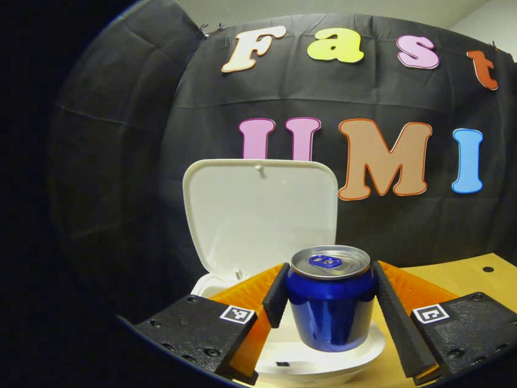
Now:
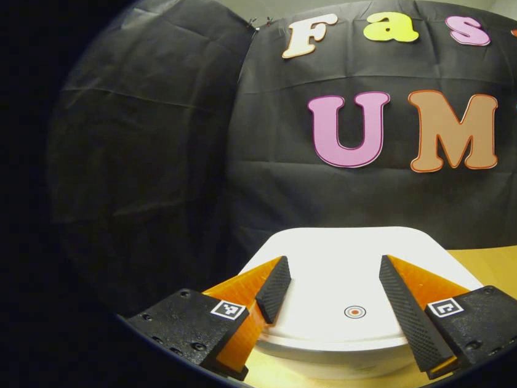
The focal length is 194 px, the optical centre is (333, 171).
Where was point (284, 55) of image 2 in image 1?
[223, 68]
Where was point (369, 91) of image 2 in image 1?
[301, 116]
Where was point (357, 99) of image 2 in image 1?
[288, 124]
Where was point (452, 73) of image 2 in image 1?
[389, 99]
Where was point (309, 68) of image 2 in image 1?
[245, 86]
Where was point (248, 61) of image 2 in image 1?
[189, 71]
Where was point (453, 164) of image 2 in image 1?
[381, 192]
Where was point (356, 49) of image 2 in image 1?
[295, 68]
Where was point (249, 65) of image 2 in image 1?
[189, 76]
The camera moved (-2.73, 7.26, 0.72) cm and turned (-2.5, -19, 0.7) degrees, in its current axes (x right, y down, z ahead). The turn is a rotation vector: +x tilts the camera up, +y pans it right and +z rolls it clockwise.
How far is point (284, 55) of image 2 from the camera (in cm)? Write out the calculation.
Same point in image 1: (223, 68)
Lens distortion: too large to triangulate
Estimated depth ≈ 71.0 cm
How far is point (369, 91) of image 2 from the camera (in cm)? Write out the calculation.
Same point in image 1: (301, 116)
Lens distortion: too large to triangulate
Estimated depth ≈ 60.4 cm
